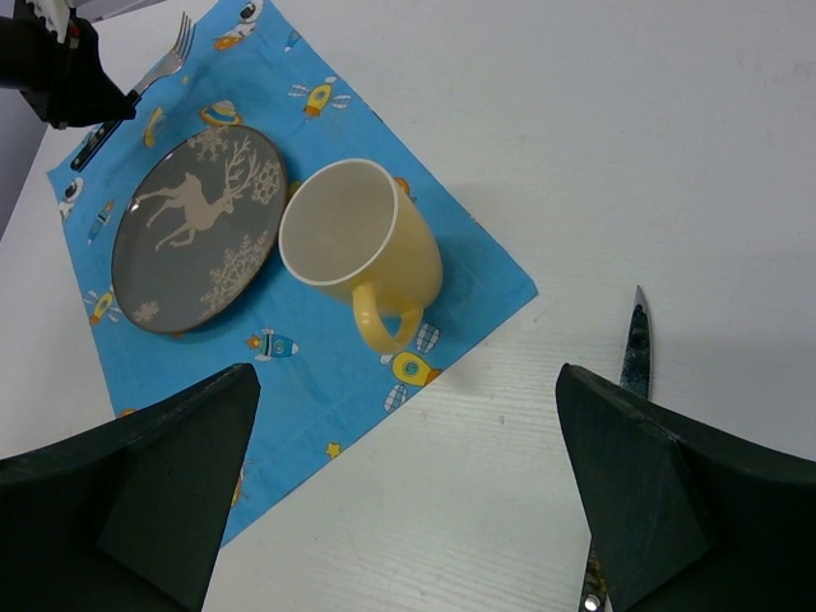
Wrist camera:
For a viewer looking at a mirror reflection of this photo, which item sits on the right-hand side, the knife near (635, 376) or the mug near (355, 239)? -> the mug
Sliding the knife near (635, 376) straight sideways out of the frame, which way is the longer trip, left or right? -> left
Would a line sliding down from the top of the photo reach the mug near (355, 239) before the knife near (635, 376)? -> yes
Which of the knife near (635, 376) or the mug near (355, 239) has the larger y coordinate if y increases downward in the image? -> the knife
